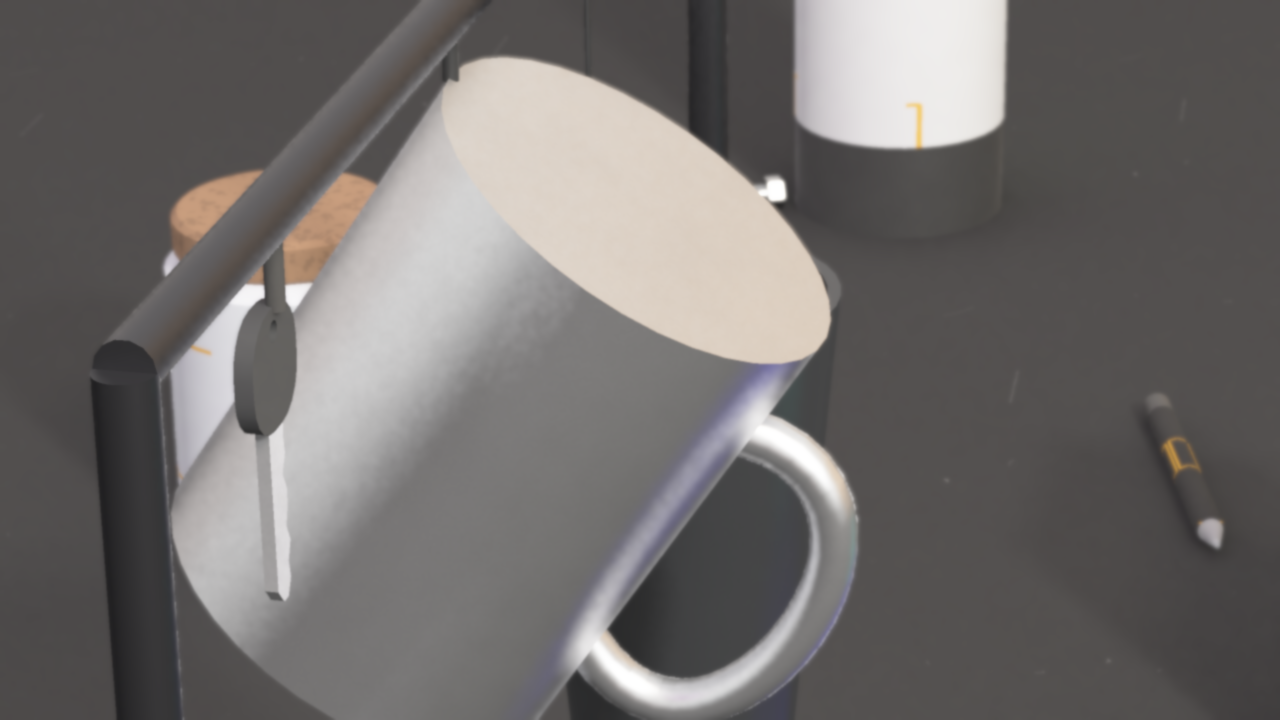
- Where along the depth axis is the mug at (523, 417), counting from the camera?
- 71 cm
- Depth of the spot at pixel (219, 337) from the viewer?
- 124 cm
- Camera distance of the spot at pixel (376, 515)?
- 72 cm
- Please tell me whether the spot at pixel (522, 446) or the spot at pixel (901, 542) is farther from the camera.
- The spot at pixel (901, 542)
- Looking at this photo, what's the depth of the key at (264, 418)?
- 63 cm
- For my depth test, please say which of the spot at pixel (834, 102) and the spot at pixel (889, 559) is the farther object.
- The spot at pixel (834, 102)
